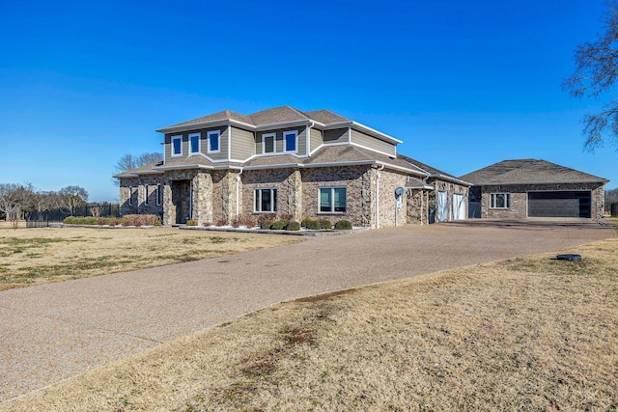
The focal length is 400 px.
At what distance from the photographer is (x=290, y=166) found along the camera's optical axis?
864 inches

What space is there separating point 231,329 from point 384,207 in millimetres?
17806

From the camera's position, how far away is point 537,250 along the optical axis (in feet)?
38.8

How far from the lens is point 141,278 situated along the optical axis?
8203 millimetres

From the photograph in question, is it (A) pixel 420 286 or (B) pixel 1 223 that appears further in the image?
(B) pixel 1 223

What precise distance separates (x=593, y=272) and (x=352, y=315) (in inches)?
227

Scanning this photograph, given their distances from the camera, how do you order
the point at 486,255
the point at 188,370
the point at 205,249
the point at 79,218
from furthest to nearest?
the point at 79,218 > the point at 205,249 > the point at 486,255 > the point at 188,370

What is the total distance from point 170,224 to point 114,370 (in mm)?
21114

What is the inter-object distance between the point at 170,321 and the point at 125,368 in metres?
1.47

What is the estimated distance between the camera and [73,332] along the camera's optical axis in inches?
189

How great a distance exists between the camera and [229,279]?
806cm

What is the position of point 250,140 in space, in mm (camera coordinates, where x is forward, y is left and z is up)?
(25078, 3638, 4089)

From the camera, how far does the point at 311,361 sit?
12.5 ft

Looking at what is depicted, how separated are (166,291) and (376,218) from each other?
595 inches

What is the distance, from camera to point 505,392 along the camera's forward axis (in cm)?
318

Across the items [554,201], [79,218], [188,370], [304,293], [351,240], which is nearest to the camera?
[188,370]

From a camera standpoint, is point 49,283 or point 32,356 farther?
point 49,283

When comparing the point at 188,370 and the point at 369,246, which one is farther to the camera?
the point at 369,246

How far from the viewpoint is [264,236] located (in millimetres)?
17469

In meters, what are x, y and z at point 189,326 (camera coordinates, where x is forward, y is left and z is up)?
(4.99, 1.48, -1.50)

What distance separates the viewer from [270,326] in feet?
15.9

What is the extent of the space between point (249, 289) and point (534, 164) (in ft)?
126

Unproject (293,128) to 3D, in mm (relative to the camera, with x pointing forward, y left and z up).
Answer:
(23703, 938, 4547)
